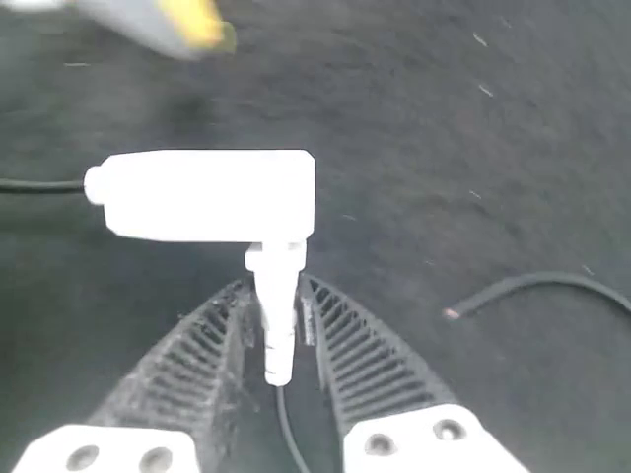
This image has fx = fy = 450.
| point-to-point distance the white plug at (207, 193)–point (419, 411) (cm) | 7 |
| point (580, 302) to point (334, 219) dist (cm) | 11 |
| extra camera distance point (580, 302) compared to point (377, 449) (cm) | 11 |
| the white plug at (207, 193) depth (cm) | 11 |
| distance from camera to point (250, 94) (cm) | 17 |
| farthest of point (334, 219) and point (232, 304) | point (334, 219) |
